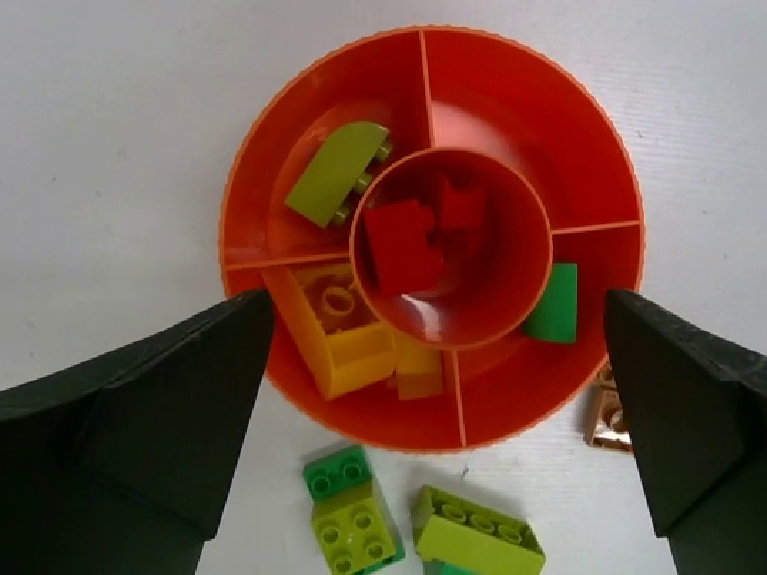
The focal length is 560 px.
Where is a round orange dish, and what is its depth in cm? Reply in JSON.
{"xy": [438, 378], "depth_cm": 22.9}
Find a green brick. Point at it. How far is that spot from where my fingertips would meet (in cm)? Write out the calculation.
Where the fingertips would meet: pixel (434, 301), depth: about 14.9 cm
Green brick: pixel (340, 471), depth: about 27.6 cm
Forward = object depth - fingertip depth = 27.6 - 14.9 = 12.7 cm
Right of the fingertips: about -5.2 cm
Down from the fingertips: about 9.8 cm
Total distance = sqrt(forward^2 + right^2 + down^2) = sqrt(12.7^2 + (-5.2)^2 + 9.8^2) = 16.9 cm
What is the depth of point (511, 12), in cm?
28.7
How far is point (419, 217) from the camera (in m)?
0.194
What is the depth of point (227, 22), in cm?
26.6
